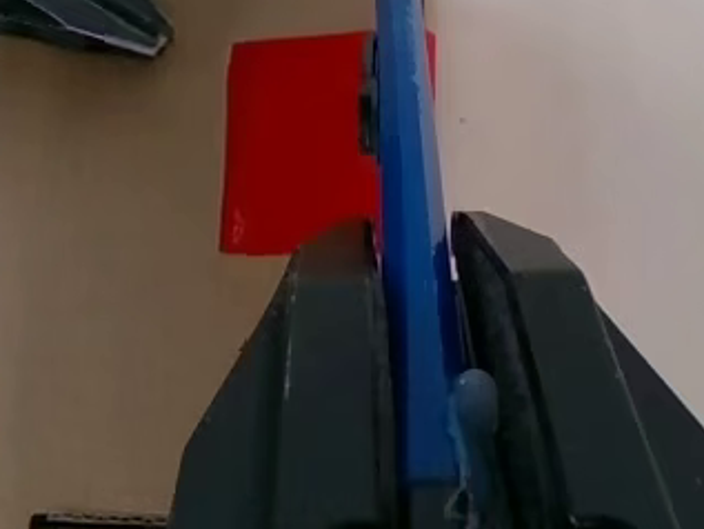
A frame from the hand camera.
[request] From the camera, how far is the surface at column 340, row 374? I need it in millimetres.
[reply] 66 mm
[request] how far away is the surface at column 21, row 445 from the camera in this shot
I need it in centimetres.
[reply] 13.3 cm
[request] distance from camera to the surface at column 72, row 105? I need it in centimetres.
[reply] 15.7 cm
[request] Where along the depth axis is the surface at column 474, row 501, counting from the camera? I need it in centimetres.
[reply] 6.3 cm
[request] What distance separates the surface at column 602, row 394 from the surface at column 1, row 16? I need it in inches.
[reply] 5.2 in
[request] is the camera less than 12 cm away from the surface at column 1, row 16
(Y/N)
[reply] N
